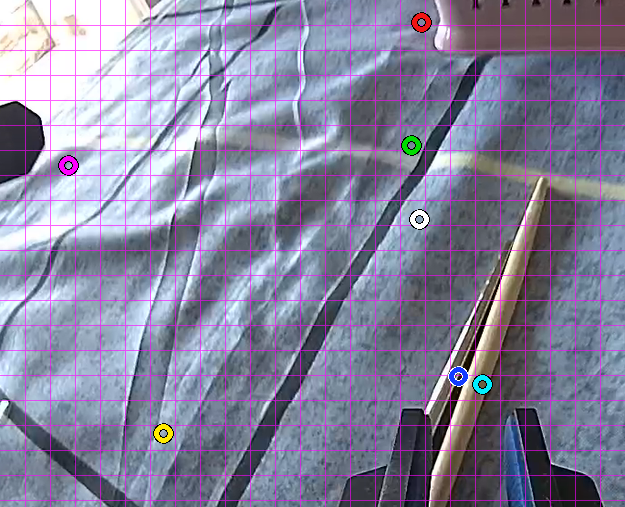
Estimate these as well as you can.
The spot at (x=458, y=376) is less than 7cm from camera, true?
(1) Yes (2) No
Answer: (2)
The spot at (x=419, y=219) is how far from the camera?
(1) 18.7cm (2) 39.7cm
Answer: (1)
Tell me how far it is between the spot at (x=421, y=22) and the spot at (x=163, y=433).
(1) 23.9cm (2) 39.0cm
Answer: (1)
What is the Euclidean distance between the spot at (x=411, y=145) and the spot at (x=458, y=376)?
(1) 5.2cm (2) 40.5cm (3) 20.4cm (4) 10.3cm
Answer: (4)
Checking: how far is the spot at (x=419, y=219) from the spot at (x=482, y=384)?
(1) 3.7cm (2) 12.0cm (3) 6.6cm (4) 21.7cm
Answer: (3)
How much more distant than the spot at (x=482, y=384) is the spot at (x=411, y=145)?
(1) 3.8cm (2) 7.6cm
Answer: (2)
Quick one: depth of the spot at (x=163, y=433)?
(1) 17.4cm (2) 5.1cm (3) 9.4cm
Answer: (1)
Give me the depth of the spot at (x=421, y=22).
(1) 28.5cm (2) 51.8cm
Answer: (1)
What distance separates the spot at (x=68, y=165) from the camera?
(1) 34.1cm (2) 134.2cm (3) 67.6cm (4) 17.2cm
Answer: (1)
